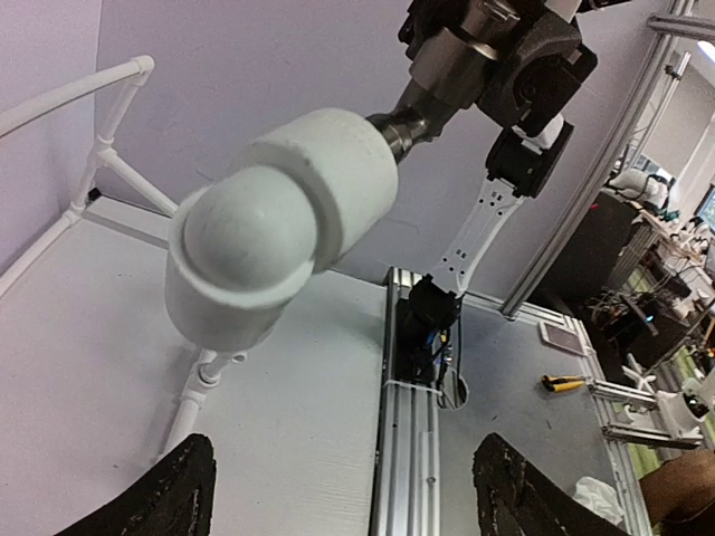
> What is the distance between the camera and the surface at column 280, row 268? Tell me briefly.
About 3.0 inches.
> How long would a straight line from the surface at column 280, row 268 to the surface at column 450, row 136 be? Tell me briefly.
Approximately 26.0 inches.
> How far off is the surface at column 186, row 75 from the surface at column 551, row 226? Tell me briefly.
roughly 32.0 inches
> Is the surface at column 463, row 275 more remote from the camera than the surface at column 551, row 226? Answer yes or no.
no
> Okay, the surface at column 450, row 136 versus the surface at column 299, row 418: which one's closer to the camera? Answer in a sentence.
The surface at column 299, row 418 is nearer.
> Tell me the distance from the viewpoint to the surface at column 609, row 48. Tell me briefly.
Around 19.9 inches.
